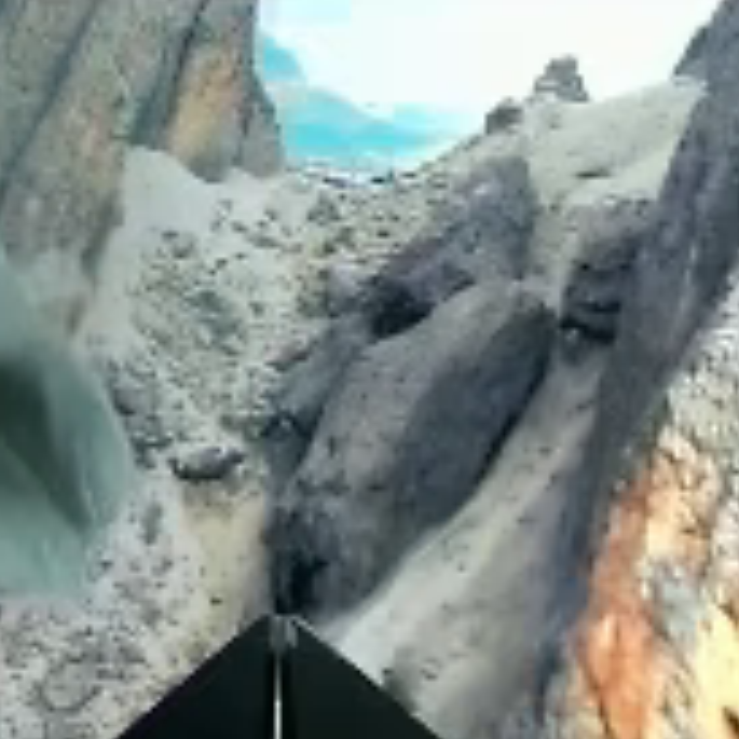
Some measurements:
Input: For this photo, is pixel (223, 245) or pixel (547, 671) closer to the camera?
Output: pixel (547, 671)
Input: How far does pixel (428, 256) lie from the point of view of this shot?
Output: roughly 44.6 cm
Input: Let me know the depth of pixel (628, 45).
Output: roughly 44.1 cm
